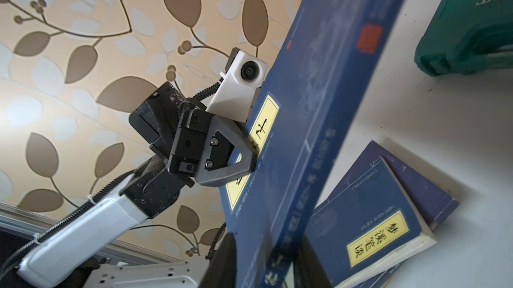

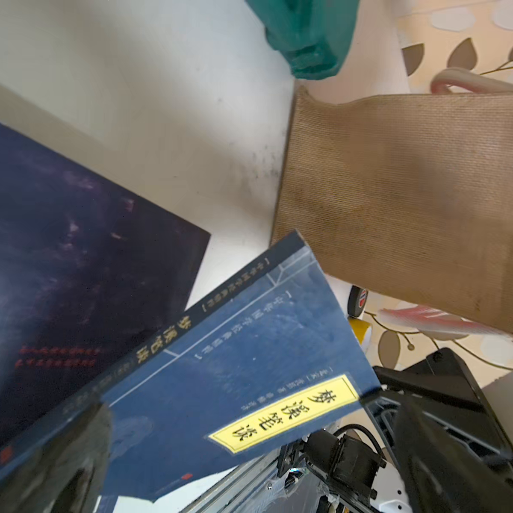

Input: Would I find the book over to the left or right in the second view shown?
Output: Left
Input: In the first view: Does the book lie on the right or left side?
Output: Right
